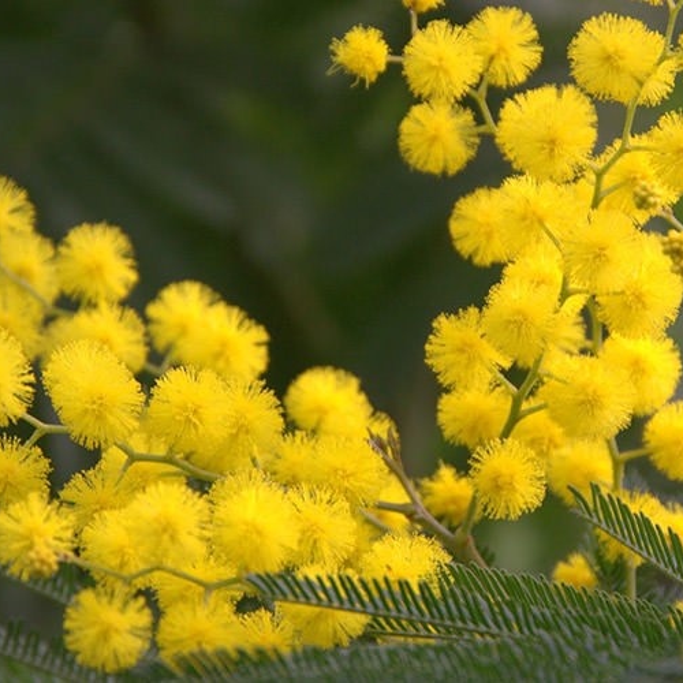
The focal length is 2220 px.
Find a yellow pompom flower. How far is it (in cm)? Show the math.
Location: (93, 394)
Edge pixels: (62, 347), (123, 440)
Size in pixels = sqrt((123 - 62)^2 + (440 - 347)^2) = 111 px
Physical size: about 1.2 cm
Depth = focal length * physical size / size in pixels = 2220 * 1.2 / 111 = 24.0 cm
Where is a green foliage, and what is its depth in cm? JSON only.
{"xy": [675, 555], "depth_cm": 22.8}
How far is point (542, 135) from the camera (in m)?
0.24
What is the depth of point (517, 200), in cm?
23.8
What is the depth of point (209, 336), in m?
0.26
